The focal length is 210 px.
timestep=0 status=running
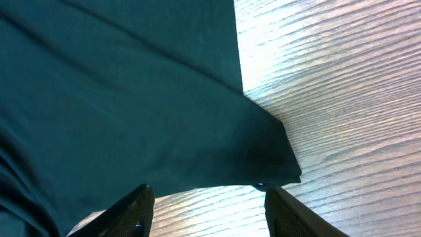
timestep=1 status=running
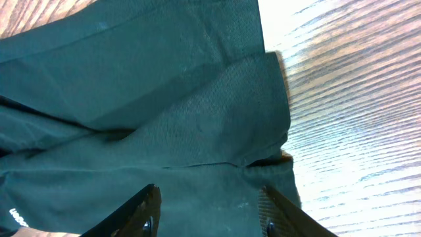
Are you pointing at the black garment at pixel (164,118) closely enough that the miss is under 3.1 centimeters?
nope
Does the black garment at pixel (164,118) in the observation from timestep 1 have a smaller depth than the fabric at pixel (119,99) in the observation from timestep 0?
yep
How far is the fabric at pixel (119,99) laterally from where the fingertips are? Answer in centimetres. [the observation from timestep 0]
left: 11.4 centimeters
